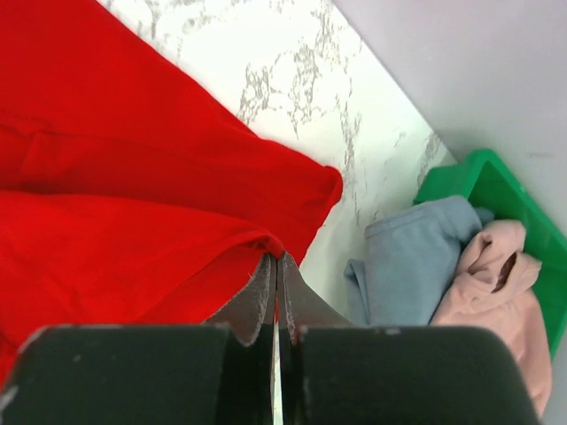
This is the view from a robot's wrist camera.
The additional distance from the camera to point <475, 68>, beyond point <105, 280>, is 0.058 m.
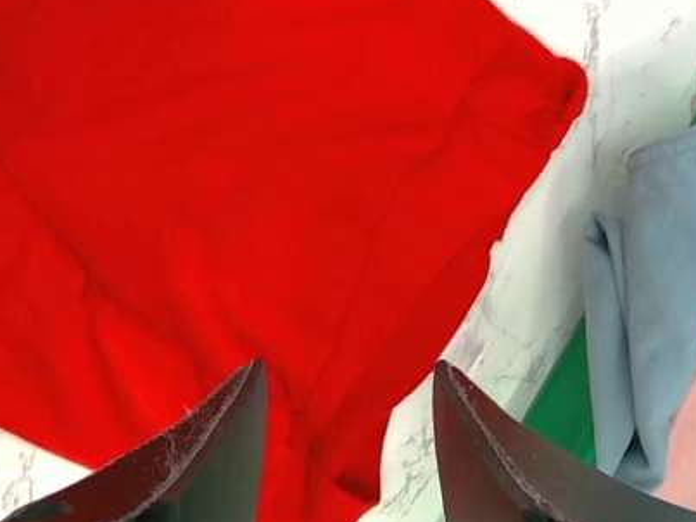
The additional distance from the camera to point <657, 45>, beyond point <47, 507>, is 0.311 m.
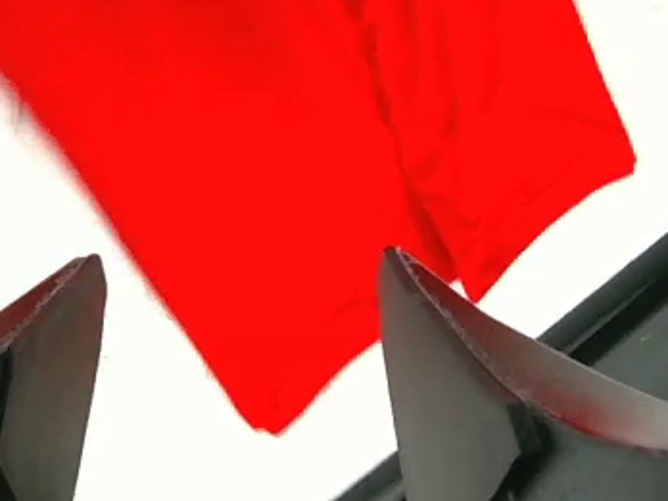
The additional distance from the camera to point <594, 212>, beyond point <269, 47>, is 0.103 m.
